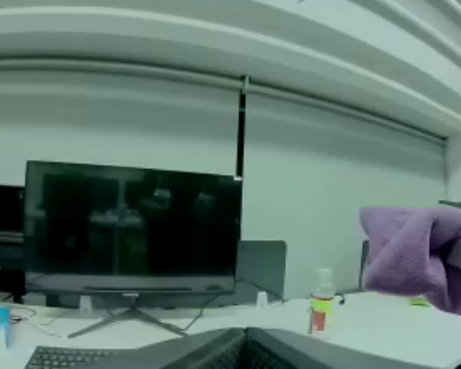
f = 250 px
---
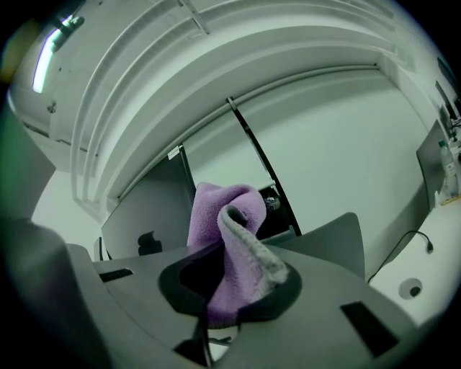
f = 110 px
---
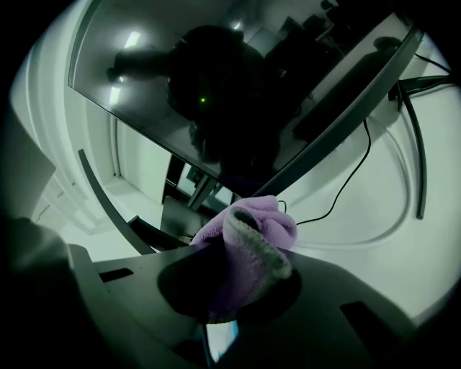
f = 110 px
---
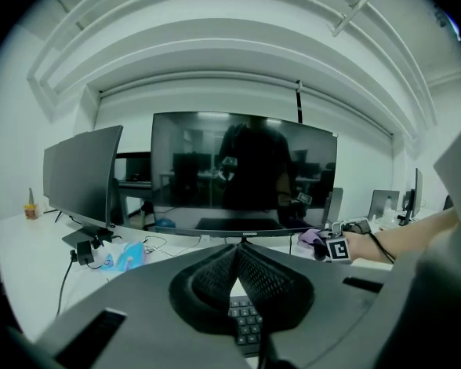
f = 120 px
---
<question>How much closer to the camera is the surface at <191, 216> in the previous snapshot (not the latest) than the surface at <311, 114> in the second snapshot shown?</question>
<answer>6.6 centimeters</answer>
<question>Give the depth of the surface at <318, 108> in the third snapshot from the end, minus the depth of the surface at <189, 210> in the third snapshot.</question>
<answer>6.9 centimeters</answer>
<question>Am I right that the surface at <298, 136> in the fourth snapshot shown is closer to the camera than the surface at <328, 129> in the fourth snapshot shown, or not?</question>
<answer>yep</answer>
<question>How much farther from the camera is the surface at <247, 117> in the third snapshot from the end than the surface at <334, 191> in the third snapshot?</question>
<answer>47.3 centimeters</answer>
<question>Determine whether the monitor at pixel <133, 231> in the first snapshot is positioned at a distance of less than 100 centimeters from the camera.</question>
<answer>yep</answer>
